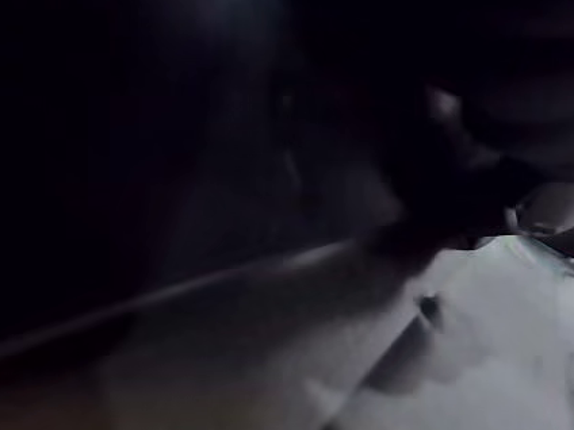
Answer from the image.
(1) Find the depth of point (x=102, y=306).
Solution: approximately 6.5 cm
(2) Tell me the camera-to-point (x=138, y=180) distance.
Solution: approximately 6.9 cm
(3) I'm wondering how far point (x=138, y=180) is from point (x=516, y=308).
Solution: approximately 12.4 cm
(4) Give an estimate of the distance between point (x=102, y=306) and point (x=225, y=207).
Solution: approximately 2.9 cm
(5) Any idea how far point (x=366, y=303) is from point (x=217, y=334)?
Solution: approximately 4.2 cm
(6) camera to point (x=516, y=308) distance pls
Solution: approximately 13.5 cm
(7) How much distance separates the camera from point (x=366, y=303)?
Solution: approximately 10.0 cm
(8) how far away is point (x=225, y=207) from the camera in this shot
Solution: approximately 8.2 cm
